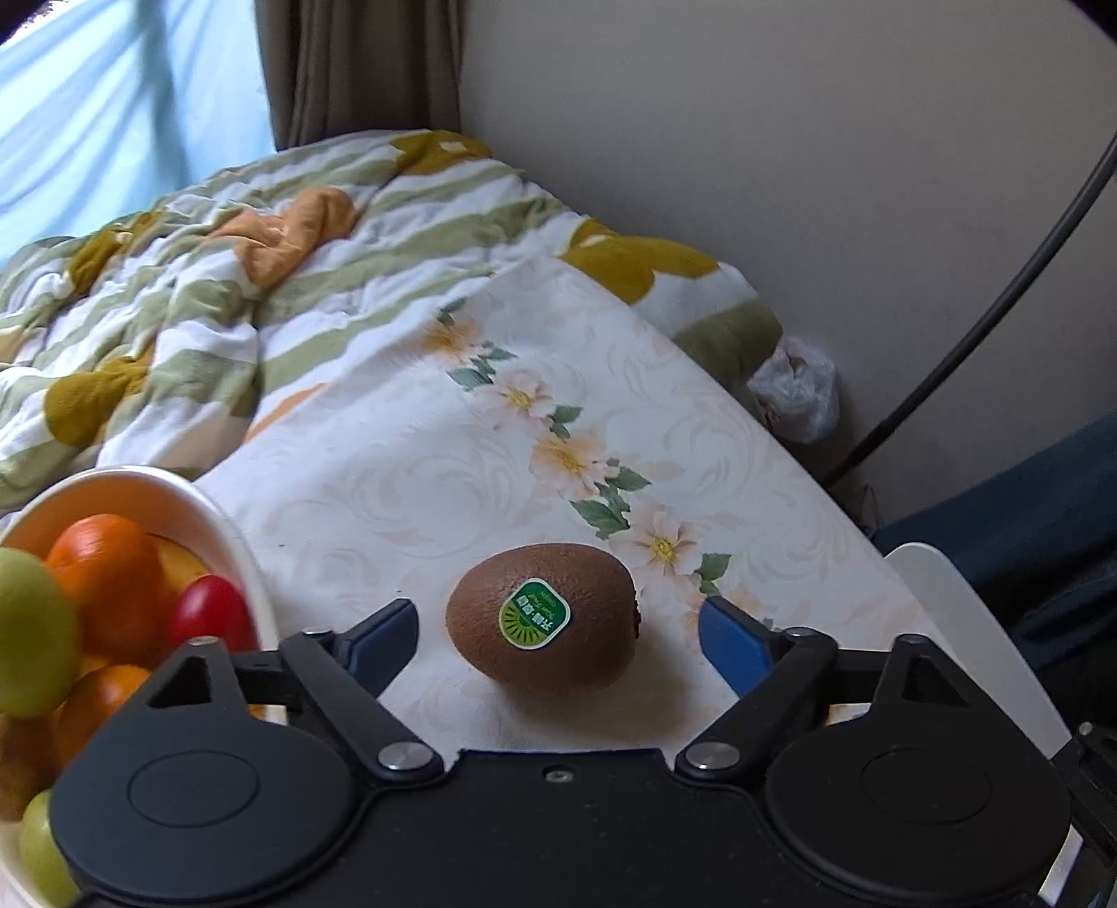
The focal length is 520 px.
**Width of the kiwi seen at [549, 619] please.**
About 6.1 centimetres

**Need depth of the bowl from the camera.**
About 15.9 centimetres

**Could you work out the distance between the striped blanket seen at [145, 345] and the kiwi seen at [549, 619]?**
About 64.0 centimetres

